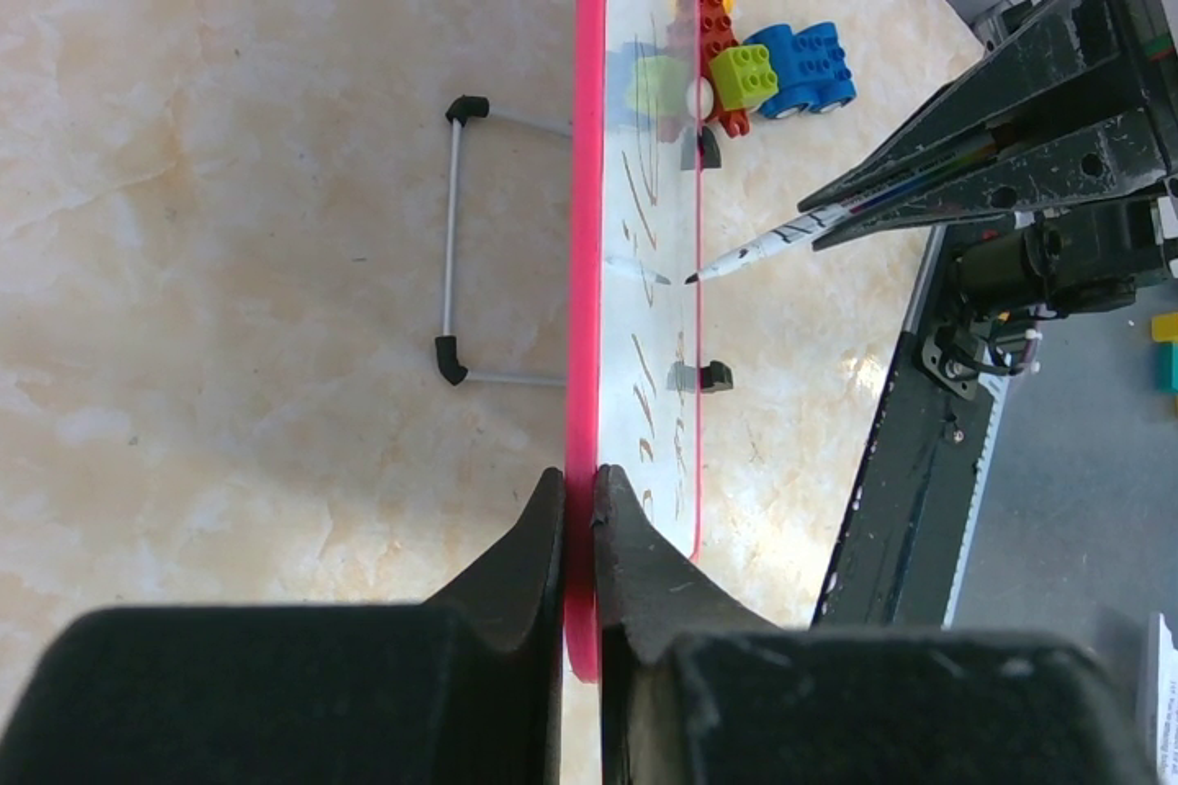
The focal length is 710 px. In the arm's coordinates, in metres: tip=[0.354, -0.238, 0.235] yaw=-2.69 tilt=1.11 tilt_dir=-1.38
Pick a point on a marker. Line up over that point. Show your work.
Marker: pixel (979, 148)
Where the gripper would land: (381, 504)
Gap right in the image: about 0.152 m
Gap up in the image: about 0.117 m
Image right, in the arm's axes = (cos(yaw), sin(yaw)) = (cos(-2.69), sin(-2.69)) = (-0.900, -0.436)
Image up, in the arm's axes = (-sin(yaw), cos(yaw)) = (0.436, -0.900)
Move = gap right * image right + gap up * image up = 0.152 * (-0.900, -0.436) + 0.117 * (0.436, -0.900) = (-0.086, -0.172) m
Target = tip + move = (0.354, -0.238) + (-0.086, -0.172) = (0.268, -0.410) m
Distance to move = sqrt((-0.086)^2 + (-0.172)^2) = 0.192 m
Lined up before moving (within 0.02 m)? 0.192 >= 0.02, so no
